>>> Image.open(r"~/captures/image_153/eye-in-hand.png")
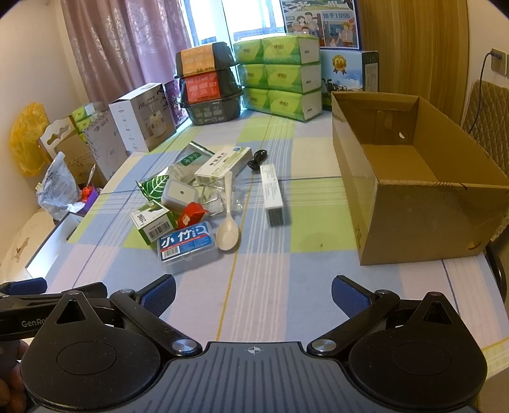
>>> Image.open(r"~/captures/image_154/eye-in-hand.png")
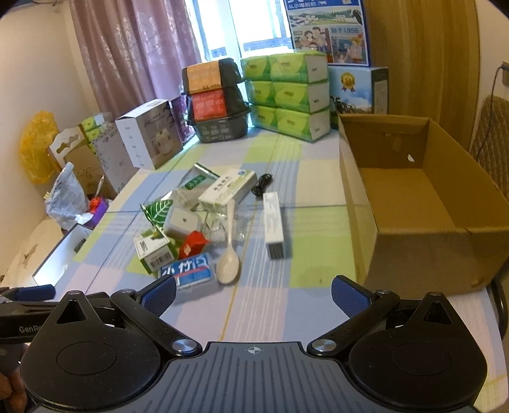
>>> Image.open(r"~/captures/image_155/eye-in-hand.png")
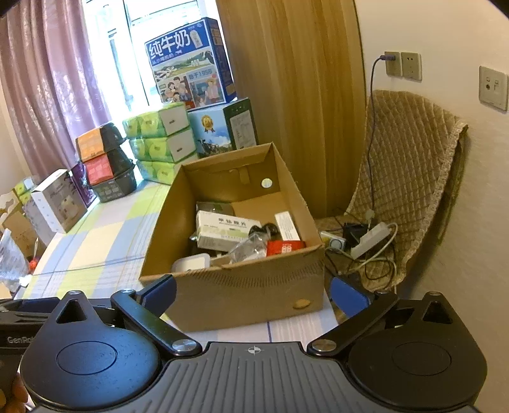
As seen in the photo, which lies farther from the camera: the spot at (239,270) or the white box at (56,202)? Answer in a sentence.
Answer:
Looking at the spot at (239,270) and the white box at (56,202), the one further back is the white box at (56,202).
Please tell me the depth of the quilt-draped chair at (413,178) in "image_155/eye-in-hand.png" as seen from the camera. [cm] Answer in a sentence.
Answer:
The estimated depth of the quilt-draped chair at (413,178) in "image_155/eye-in-hand.png" from the camera is 57.1 cm.
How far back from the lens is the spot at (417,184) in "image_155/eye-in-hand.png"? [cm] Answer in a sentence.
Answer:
The spot at (417,184) in "image_155/eye-in-hand.png" lies at roughly 55.7 cm from the camera.
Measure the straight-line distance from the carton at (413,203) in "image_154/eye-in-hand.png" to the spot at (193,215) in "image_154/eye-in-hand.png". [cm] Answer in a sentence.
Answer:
The straight-line distance between the carton at (413,203) in "image_154/eye-in-hand.png" and the spot at (193,215) in "image_154/eye-in-hand.png" is 42.6 cm.
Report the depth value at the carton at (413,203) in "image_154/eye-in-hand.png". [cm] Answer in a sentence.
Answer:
The distance between the camera and the carton at (413,203) in "image_154/eye-in-hand.png" comes out to 38.5 cm.
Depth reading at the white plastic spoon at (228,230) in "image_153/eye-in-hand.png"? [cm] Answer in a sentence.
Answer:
Along the camera's viewing axis, the white plastic spoon at (228,230) in "image_153/eye-in-hand.png" is 36.3 cm out.
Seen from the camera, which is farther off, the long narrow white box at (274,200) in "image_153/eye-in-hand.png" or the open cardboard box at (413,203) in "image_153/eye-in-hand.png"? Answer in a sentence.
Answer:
Of the long narrow white box at (274,200) in "image_153/eye-in-hand.png" and the open cardboard box at (413,203) in "image_153/eye-in-hand.png", the camera is farther from the long narrow white box.
